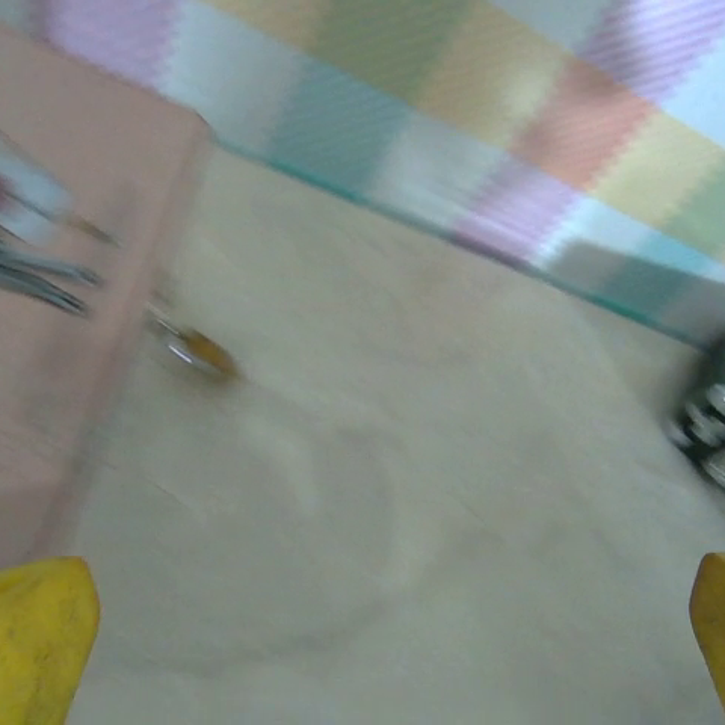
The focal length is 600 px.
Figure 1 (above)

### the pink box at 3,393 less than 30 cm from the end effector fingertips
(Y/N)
Y

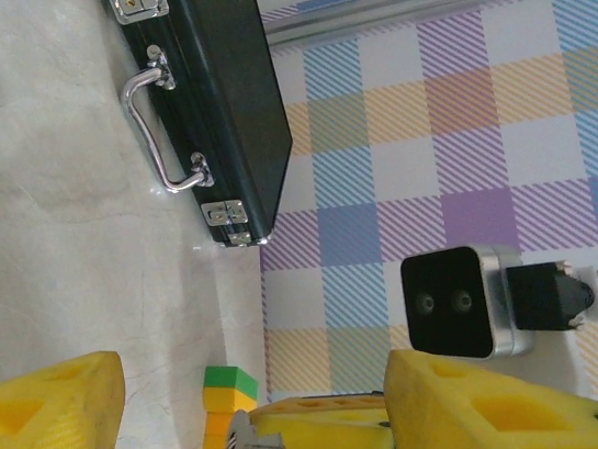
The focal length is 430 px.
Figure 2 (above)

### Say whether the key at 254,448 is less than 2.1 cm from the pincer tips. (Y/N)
N

